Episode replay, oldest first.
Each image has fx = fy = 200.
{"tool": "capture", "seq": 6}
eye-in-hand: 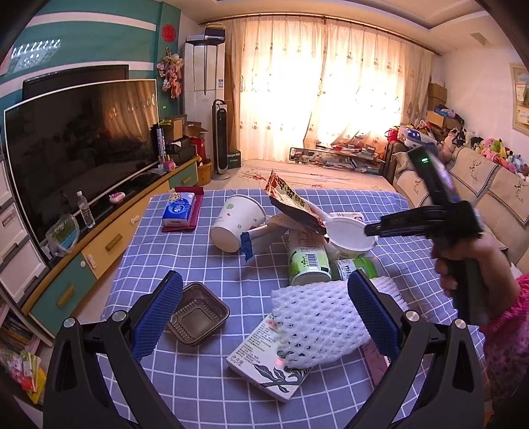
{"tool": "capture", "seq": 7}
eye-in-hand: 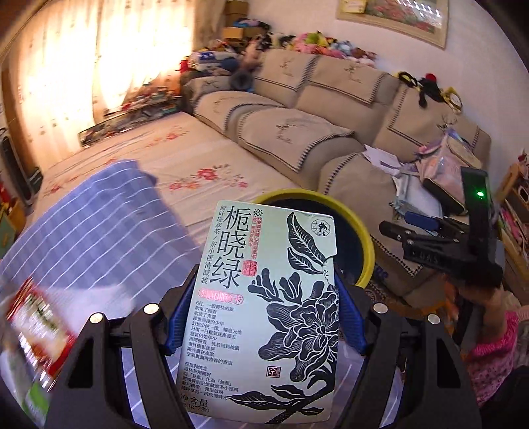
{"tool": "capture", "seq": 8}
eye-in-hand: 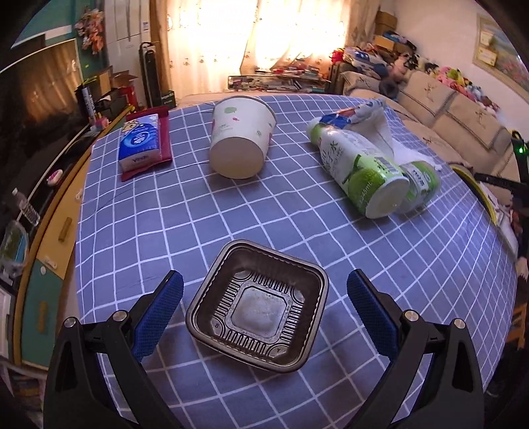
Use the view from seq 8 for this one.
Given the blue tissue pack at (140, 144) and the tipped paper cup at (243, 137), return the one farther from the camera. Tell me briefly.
The blue tissue pack sits farther back.
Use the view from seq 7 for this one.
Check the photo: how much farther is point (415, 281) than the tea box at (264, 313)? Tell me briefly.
Point (415, 281) is farther by 0.650 meters.
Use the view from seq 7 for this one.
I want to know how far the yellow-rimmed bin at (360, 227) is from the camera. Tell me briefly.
About 0.338 meters.
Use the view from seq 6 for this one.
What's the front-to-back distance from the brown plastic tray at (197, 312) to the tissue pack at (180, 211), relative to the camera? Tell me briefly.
Something like 0.136 meters.
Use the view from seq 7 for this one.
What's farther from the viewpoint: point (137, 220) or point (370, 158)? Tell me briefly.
That would be point (370, 158).
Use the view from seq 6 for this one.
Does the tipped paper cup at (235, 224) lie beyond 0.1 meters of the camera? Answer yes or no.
yes
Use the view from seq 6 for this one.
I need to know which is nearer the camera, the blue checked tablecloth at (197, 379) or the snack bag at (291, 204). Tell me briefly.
I'd say the blue checked tablecloth.
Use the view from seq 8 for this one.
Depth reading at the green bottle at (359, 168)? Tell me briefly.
It's roughly 0.160 meters from the lens.
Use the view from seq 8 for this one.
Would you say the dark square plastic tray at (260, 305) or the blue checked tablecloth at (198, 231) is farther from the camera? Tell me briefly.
The blue checked tablecloth sits farther back.
